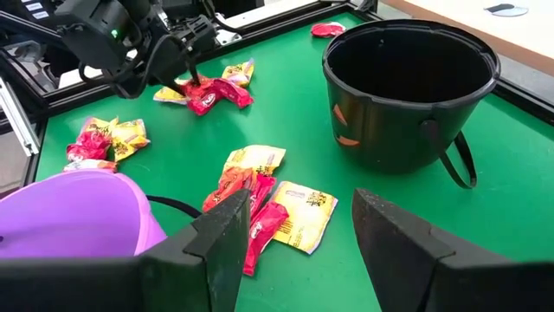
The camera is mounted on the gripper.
Q1. As pictured, are the gripper fingers to the left or the right of the candy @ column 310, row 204?
(1) left
(2) right
A1. (1) left

Q2. Horizontal direction for moving the candy to the black bucket @ column 412, row 70? (left/right)
(1) right
(2) left
A2. (1) right

Q3. Vertically in the frame, which direction is the black bucket @ column 412, row 70 from the candy: down or up?
(1) down
(2) up
A3. (2) up

